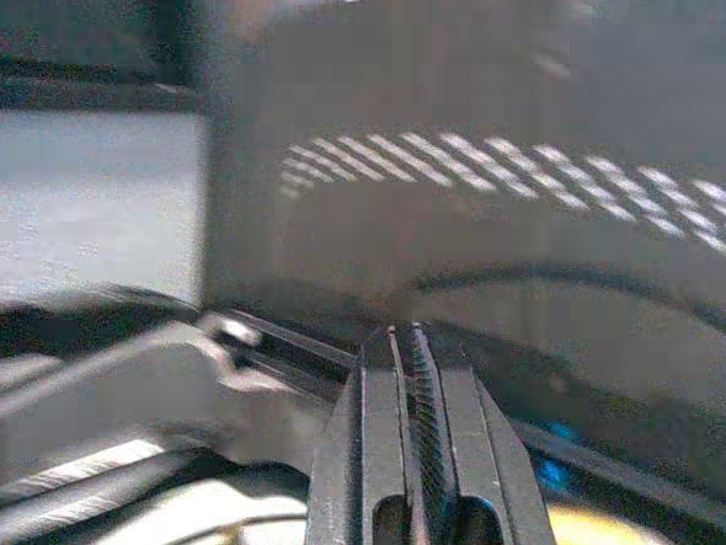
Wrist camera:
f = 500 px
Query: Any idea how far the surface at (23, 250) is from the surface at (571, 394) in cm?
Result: About 44.9 cm
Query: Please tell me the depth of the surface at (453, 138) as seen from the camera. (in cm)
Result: About 24.7 cm
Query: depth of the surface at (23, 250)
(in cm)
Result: About 43.1 cm
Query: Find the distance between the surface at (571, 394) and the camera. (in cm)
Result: About 24.3 cm
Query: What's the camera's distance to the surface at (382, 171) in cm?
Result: About 27.6 cm
